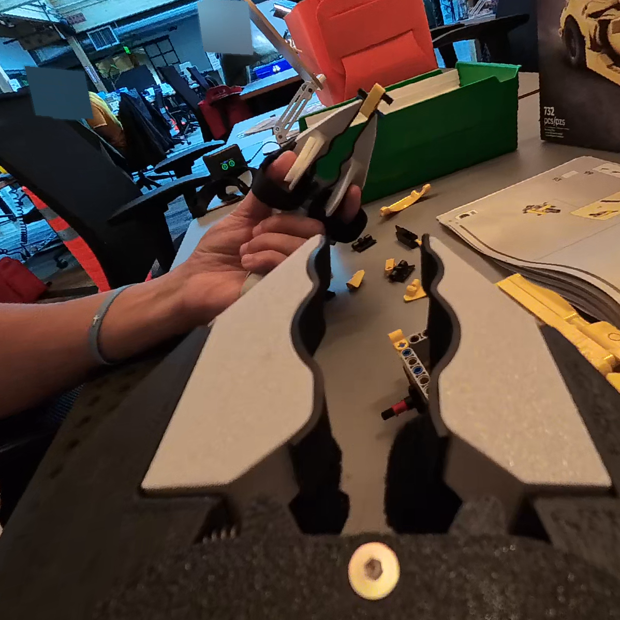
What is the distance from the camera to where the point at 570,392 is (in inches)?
2.80

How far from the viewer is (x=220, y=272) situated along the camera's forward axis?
0.34 meters

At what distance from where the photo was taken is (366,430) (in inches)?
9.90

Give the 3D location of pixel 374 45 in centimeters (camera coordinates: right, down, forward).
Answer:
(15.7, -62.0, 92.1)

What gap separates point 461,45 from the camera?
12.009 feet

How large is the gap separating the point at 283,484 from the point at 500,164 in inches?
21.05

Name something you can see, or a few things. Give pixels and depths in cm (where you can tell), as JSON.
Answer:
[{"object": "yellow panel assembly", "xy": [605, 356]}, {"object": "orange bag", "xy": [363, 29], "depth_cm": 90.0}, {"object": "green bin", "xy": [422, 131], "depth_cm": 48.6}, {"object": "grey table", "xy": [357, 459], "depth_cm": 23.8}]

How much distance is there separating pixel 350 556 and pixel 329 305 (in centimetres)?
32.8

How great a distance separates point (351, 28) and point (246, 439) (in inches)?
41.79

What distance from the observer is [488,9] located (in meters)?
2.88

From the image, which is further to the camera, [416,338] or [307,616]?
[416,338]

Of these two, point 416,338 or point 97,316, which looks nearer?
point 416,338

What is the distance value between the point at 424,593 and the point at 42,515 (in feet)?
0.18

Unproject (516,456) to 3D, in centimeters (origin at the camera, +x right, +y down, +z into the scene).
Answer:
(3.3, 2.3, 6.3)

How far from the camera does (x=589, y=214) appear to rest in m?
0.32

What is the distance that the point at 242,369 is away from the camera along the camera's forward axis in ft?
0.29

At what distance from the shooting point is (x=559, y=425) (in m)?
0.07
